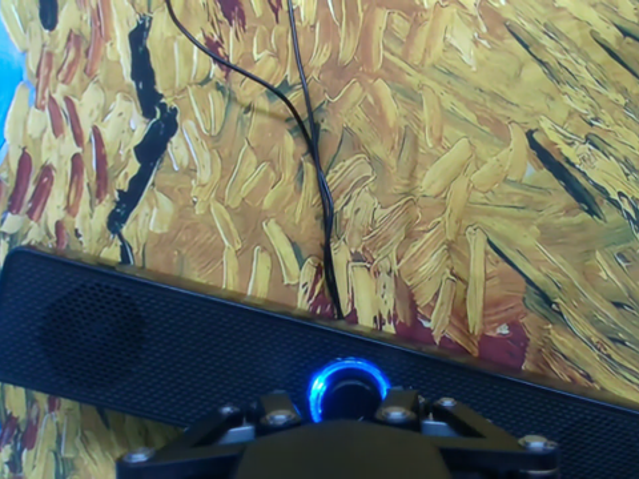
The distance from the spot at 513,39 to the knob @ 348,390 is eight inches.
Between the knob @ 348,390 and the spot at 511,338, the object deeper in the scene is the spot at 511,338.
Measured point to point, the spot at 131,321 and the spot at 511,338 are eight inches apart.
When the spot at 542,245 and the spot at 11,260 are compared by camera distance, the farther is the spot at 542,245.
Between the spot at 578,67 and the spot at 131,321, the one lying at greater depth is the spot at 578,67.
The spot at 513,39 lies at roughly thirteen inches from the camera.
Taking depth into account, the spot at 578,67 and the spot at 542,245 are four inches apart.
